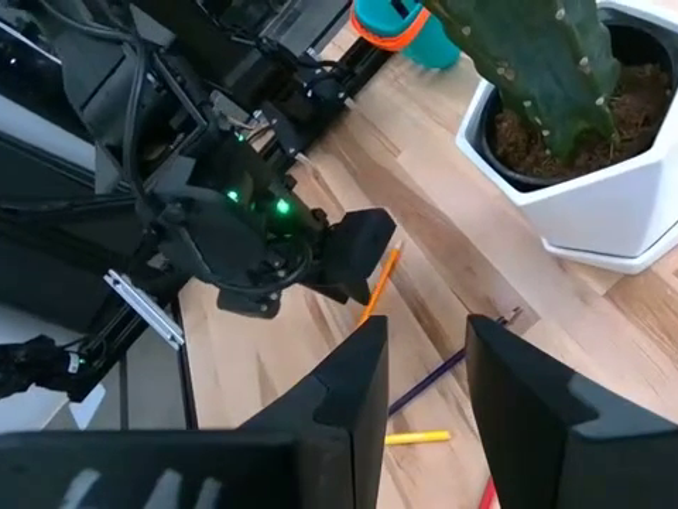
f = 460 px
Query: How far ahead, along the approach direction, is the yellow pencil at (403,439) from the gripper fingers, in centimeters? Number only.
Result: 21.4
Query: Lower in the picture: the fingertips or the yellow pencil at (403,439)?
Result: the yellow pencil at (403,439)
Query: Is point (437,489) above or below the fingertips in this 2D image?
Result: below
